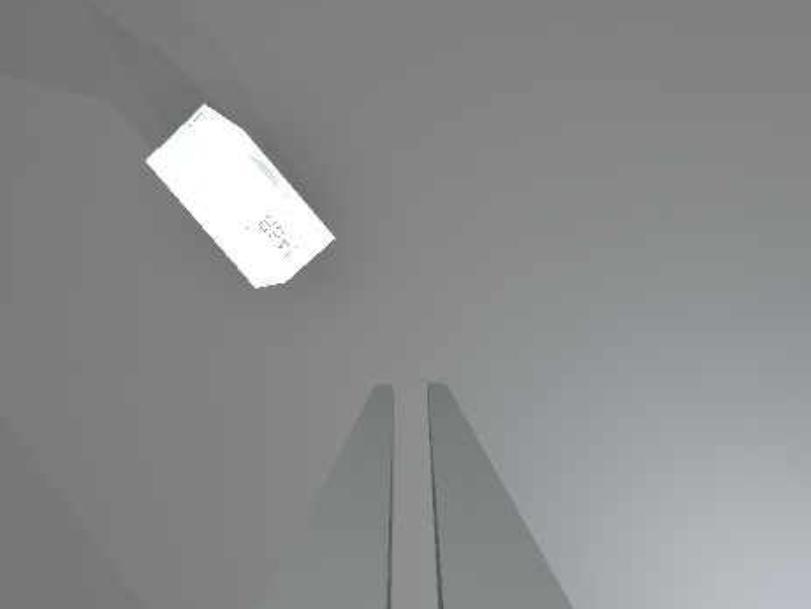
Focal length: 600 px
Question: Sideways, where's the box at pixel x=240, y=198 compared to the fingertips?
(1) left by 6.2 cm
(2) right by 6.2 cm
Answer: 1

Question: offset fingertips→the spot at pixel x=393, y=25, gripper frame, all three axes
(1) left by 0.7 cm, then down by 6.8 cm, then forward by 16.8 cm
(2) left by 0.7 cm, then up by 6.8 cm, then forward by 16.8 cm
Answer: 2

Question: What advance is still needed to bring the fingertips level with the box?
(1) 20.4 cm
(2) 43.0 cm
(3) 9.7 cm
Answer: 3

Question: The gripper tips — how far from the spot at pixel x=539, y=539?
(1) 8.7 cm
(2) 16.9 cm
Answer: 2

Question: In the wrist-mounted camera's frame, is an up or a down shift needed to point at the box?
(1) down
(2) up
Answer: 2

